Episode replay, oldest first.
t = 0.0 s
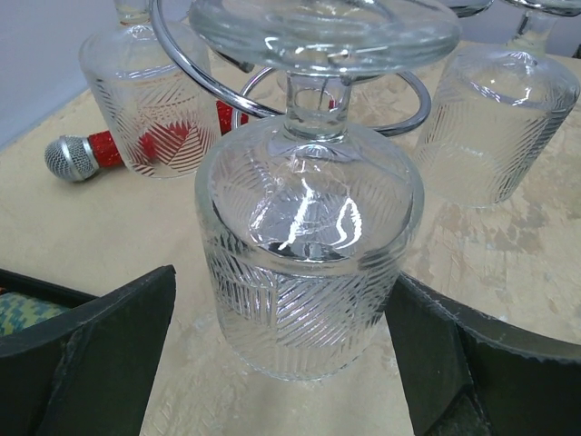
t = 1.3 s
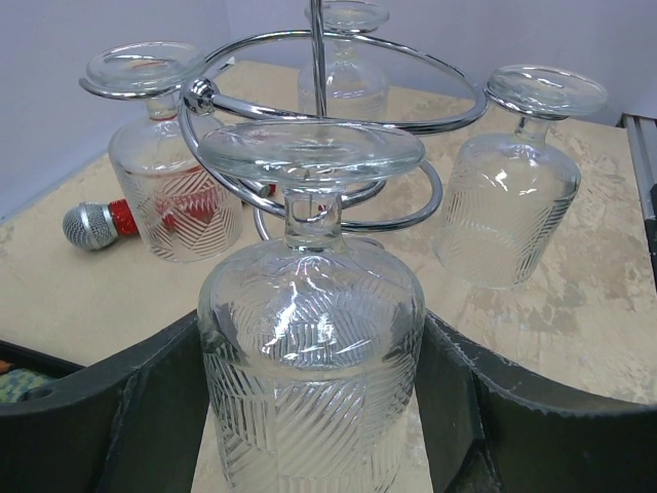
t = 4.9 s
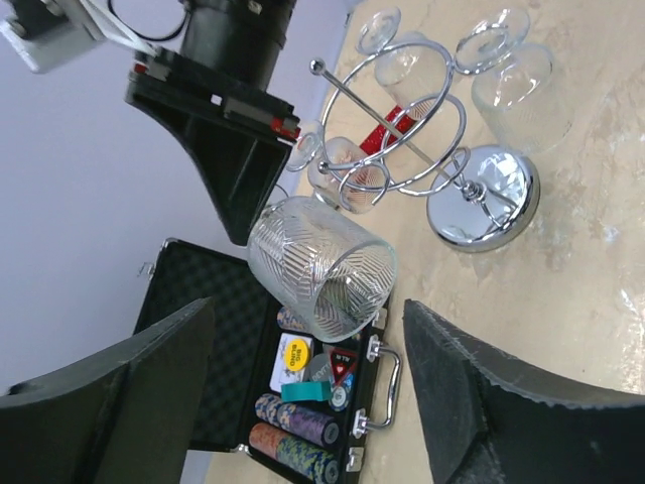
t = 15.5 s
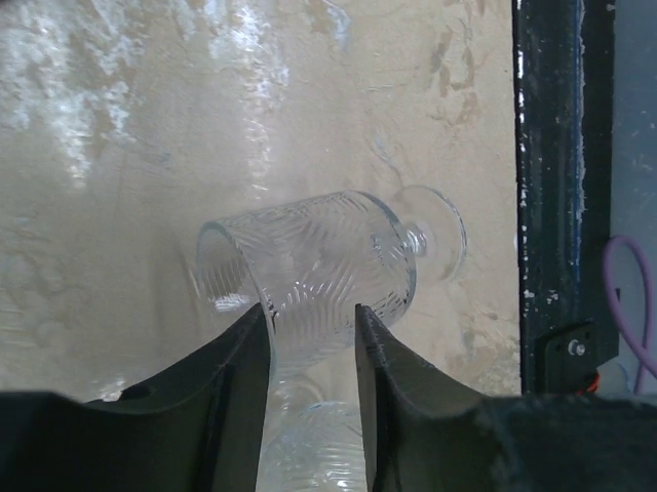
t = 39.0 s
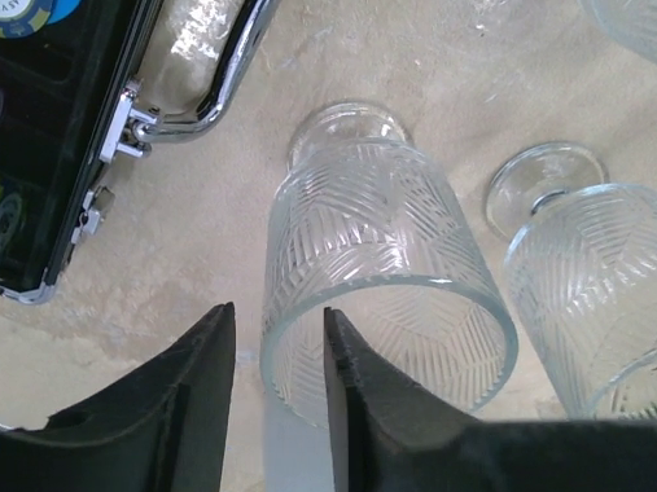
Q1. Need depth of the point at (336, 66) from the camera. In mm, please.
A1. about 197 mm

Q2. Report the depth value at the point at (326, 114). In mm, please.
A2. about 210 mm

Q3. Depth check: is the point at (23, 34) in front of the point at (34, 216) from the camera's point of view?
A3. yes

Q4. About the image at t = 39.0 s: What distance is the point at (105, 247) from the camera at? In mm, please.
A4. about 246 mm

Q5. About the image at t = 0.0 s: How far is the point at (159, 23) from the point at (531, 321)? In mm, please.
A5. about 340 mm

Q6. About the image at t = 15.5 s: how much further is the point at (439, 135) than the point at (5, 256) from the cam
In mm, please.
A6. about 99 mm

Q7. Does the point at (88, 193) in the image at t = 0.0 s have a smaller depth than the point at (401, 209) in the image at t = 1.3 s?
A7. yes

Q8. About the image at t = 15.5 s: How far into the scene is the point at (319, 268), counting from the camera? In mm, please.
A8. about 203 mm

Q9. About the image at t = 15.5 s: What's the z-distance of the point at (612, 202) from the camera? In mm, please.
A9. about 342 mm

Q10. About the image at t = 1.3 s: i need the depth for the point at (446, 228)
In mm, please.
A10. about 251 mm

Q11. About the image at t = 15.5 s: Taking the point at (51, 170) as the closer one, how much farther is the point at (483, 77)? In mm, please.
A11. about 108 mm

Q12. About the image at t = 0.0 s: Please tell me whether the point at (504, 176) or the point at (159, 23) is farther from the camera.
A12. the point at (504, 176)

